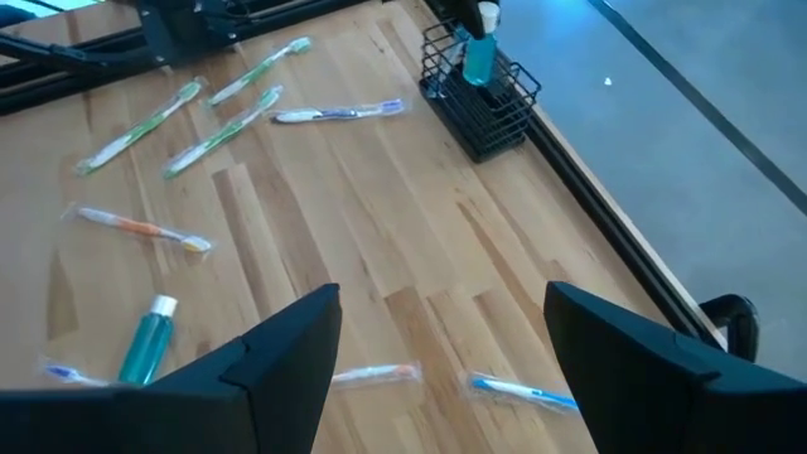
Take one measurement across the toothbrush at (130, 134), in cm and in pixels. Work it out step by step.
True size ≈ 20.1 cm
Edge pixels: (78, 173), (202, 83)
Size in pixels = sqrt((202 - 78)^2 + (173 - 83)^2) = 153 px
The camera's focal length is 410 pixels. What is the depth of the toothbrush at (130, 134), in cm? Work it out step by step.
Distance from the camera = focal length * true size / size in pixels = 410 * 20.1 / 153 = 53.9 cm
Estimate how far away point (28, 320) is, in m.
0.448
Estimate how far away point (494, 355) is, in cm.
44.1
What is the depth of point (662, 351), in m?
0.067
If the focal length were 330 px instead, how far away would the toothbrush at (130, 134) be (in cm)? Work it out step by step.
Distance from the camera = focal length * true size / size in pixels = 330 * 20.1 / 153 = 43.4 cm
